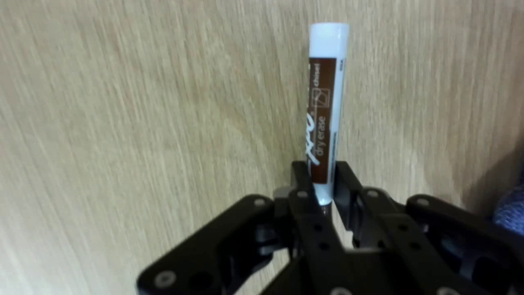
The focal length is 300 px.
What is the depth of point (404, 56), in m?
0.164
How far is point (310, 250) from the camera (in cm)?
8.7
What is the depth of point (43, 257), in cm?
20.3
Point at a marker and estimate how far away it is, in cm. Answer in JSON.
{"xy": [323, 103], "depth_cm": 14.0}
